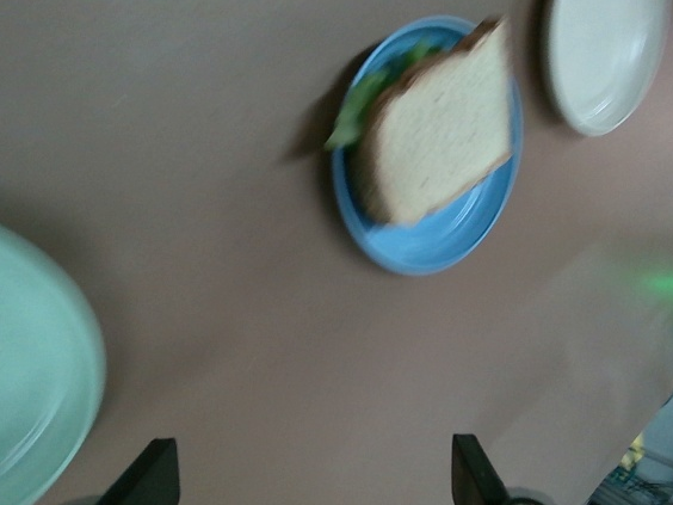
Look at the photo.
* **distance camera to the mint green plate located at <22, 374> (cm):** 27.0
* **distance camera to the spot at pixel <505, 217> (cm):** 48.9
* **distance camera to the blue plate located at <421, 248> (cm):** 41.8
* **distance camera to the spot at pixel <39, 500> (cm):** 29.6
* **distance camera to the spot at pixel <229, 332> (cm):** 34.6
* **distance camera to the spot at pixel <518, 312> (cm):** 53.8
